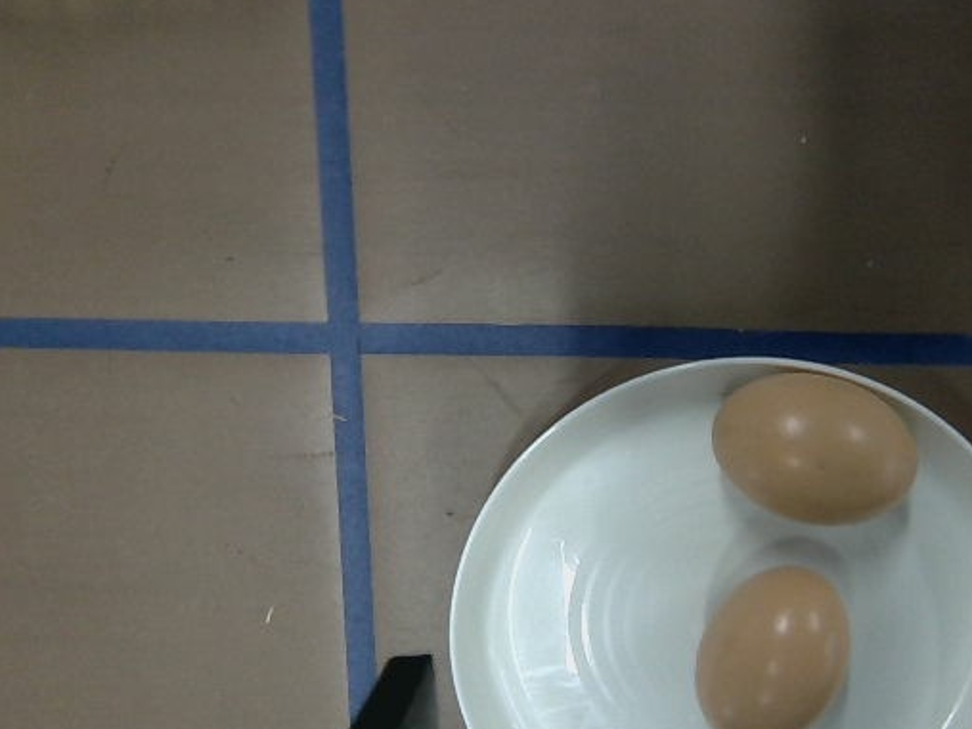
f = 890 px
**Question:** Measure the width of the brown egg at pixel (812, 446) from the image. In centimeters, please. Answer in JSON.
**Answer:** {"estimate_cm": 5.5}

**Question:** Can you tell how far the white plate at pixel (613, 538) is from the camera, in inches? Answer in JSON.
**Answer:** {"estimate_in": 11.1}

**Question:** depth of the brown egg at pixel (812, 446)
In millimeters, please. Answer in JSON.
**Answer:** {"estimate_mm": 240}

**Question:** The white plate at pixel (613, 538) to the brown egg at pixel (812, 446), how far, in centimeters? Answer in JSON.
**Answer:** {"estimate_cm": 7.6}

